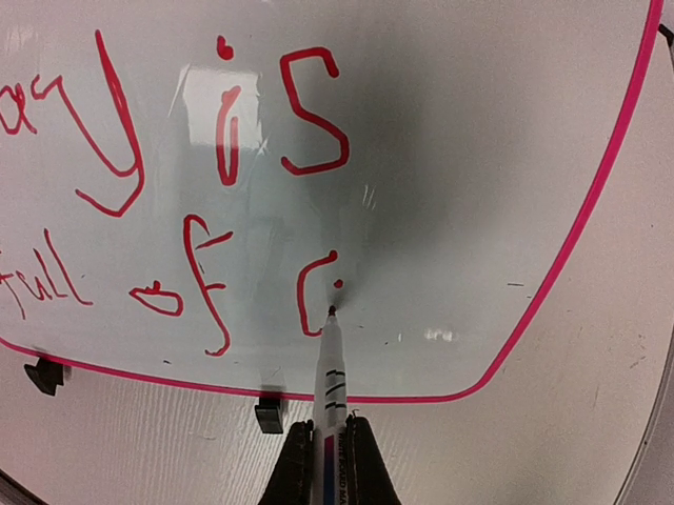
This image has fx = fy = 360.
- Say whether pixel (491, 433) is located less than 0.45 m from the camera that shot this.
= yep
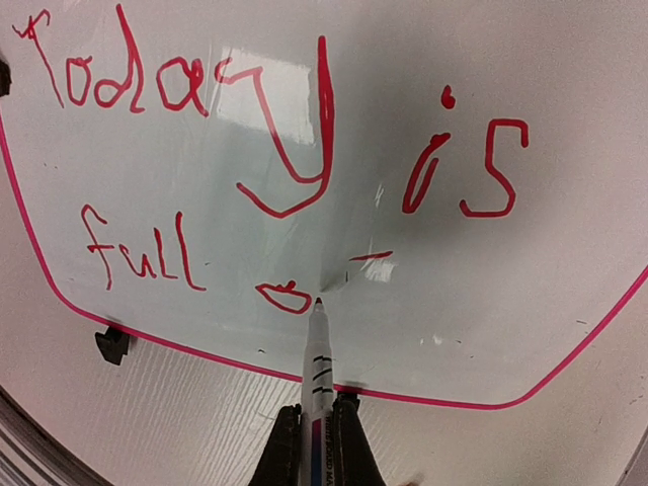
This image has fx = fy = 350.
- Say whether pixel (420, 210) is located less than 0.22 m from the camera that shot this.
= yep
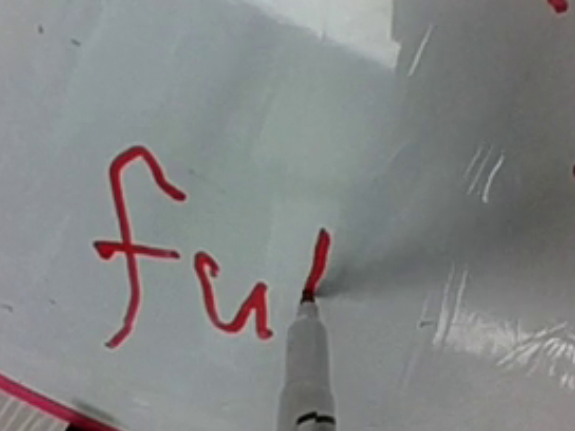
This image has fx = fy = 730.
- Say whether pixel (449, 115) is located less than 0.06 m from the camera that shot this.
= nope
